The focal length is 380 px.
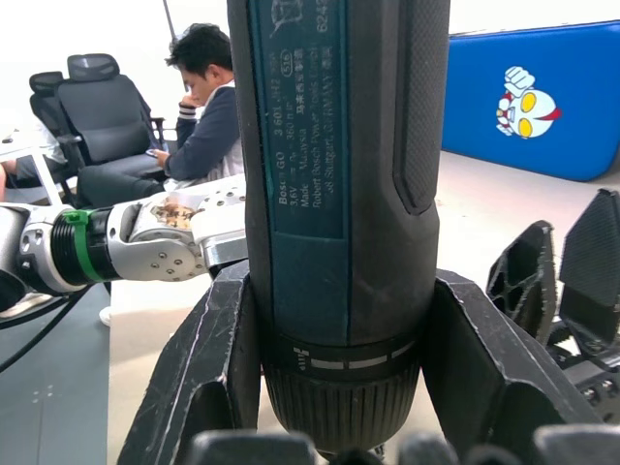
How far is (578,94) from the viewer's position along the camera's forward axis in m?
0.447

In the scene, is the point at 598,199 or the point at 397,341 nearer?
the point at 397,341

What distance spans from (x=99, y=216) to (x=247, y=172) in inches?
9.62

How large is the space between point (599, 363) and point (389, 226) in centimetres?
16.5

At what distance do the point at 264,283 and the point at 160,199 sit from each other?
0.755 feet

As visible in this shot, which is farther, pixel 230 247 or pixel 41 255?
pixel 41 255

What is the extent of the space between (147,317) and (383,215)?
330mm

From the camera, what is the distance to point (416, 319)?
0.235 feet

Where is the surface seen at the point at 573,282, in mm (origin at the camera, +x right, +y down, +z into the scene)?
(121, 25, 169)

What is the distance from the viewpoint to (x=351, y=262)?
0.062 m

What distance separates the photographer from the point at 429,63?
0.058 m

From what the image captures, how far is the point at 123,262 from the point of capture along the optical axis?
10.30 inches

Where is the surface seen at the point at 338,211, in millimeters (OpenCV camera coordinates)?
(4, -3, 60)

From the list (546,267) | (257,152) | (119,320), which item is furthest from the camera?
(119,320)

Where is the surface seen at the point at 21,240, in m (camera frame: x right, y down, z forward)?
(-0.199, 0.009, 0.255)

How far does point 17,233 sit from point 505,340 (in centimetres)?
30.7

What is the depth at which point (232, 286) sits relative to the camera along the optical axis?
7.5 cm

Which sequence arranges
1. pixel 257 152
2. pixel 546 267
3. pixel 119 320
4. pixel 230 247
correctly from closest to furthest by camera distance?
pixel 257 152 → pixel 546 267 → pixel 230 247 → pixel 119 320

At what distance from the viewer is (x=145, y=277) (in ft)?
0.893

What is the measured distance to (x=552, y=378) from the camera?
0.184 ft

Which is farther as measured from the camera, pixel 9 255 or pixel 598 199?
pixel 9 255

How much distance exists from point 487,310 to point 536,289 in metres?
0.086

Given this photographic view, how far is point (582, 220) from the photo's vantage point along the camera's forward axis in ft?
0.509
